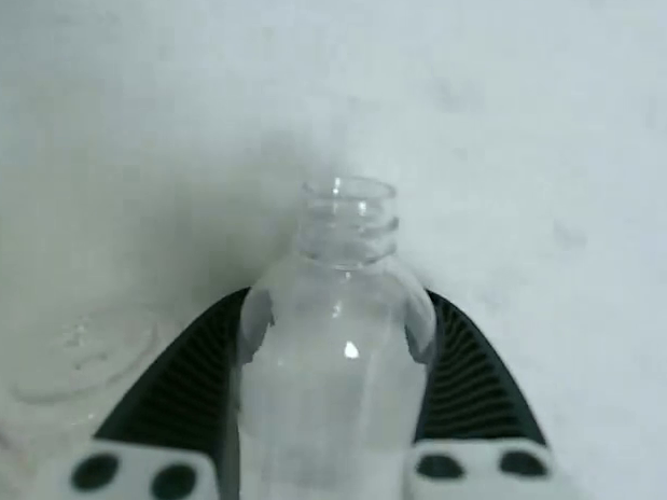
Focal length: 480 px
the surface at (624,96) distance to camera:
12 centimeters.
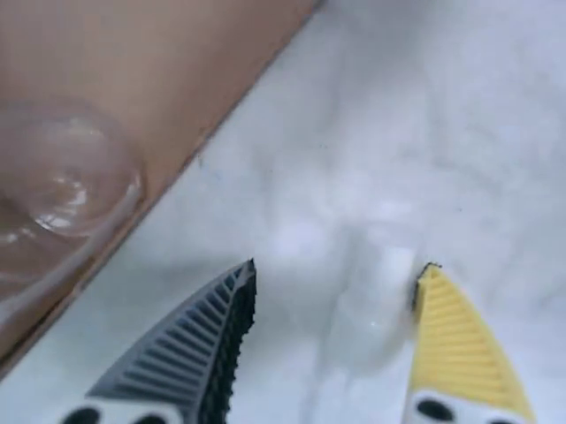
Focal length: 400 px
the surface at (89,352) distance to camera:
15 centimeters.
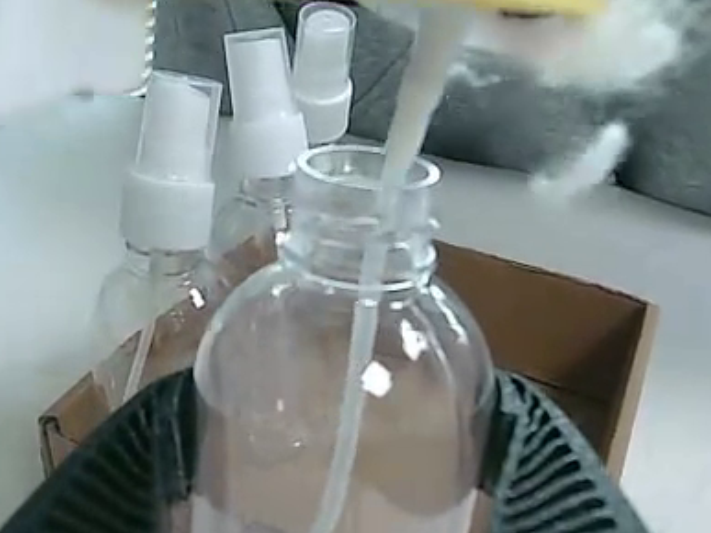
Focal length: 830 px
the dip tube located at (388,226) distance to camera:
11 centimeters.
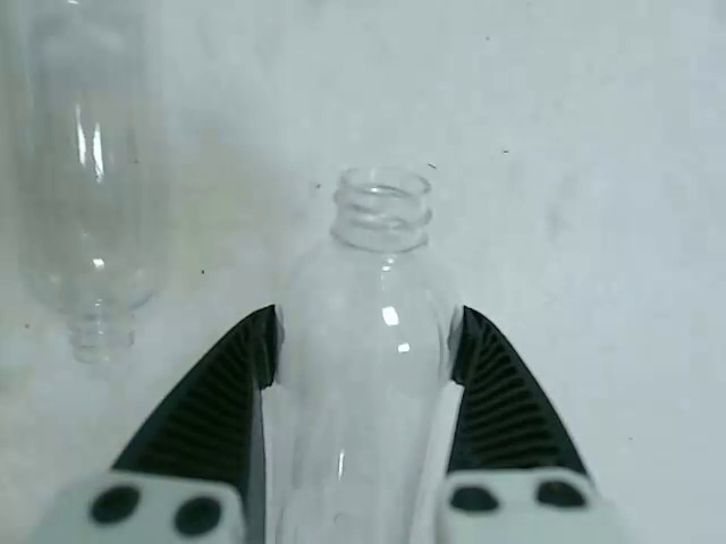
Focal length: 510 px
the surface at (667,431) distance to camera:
23 centimeters.
